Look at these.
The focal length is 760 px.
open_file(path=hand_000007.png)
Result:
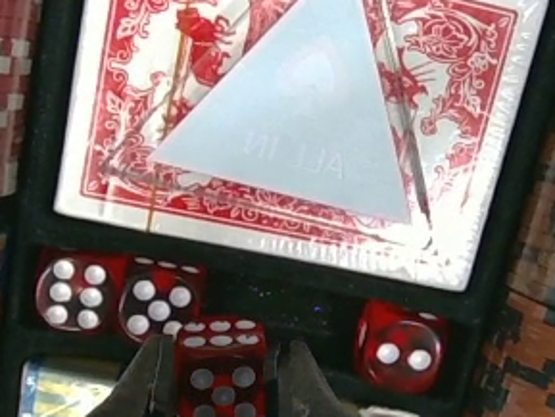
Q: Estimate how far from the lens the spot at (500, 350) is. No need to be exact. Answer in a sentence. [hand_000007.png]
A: From the lens, the spot at (500, 350) is about 161 millimeters away.
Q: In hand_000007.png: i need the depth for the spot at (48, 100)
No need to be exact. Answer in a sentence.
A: In camera coordinates, the spot at (48, 100) has a depth of 152 millimeters.
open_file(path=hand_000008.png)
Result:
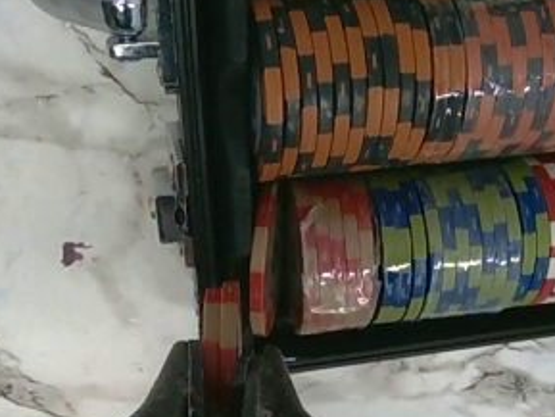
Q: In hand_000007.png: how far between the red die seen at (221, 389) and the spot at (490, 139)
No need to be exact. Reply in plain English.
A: Straight-line distance, the red die seen at (221, 389) to the spot at (490, 139): 76 millimeters.
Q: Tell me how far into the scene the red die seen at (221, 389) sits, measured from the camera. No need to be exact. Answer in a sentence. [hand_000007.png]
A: The red die seen at (221, 389) is at a depth of 139 millimeters.
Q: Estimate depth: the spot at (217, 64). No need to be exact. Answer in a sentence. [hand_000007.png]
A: Relative to the camera, the spot at (217, 64) sits at a depth of 151 millimeters.
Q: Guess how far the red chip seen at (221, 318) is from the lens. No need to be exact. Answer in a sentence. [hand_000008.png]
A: As far as I can tell, the red chip seen at (221, 318) is 139 millimeters from the camera.
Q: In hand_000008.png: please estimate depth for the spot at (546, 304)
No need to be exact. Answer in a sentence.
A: The camera sees the spot at (546, 304) at a depth of 203 millimeters.
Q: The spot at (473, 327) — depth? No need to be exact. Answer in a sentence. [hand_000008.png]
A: The distance between the camera and the spot at (473, 327) comes out to 201 millimeters.
